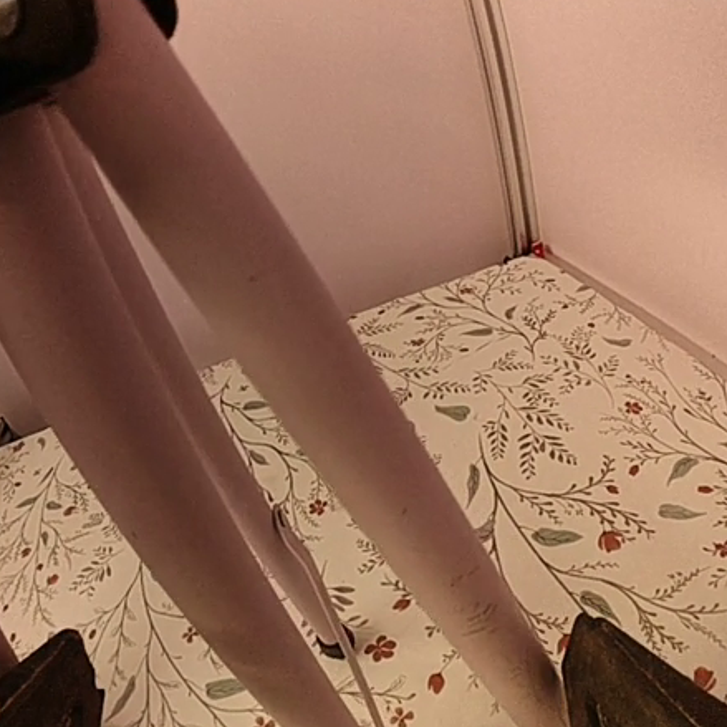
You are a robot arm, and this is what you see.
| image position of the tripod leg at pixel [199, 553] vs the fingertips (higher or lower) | higher |
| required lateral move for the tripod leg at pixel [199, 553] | left |
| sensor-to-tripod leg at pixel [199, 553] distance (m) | 0.075 |
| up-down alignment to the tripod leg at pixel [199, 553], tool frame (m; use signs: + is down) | -0.033 |
